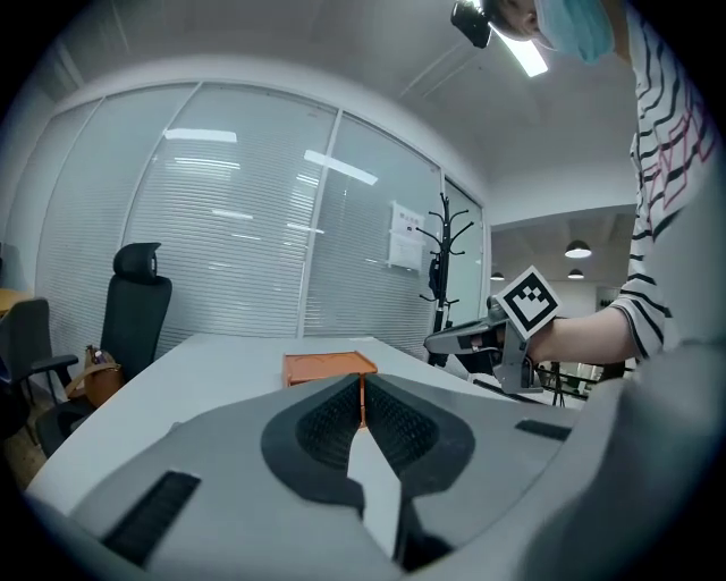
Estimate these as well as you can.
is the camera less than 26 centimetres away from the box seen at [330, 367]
No
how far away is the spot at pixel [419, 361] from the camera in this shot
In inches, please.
I'd estimate 28.8 inches.
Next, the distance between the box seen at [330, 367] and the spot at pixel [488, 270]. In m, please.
approx 2.349 metres
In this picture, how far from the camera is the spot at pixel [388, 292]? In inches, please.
About 47.1 inches from the camera.
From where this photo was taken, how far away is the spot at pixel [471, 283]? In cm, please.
About 182.3 centimetres from the camera.
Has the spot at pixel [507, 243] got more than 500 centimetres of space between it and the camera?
No
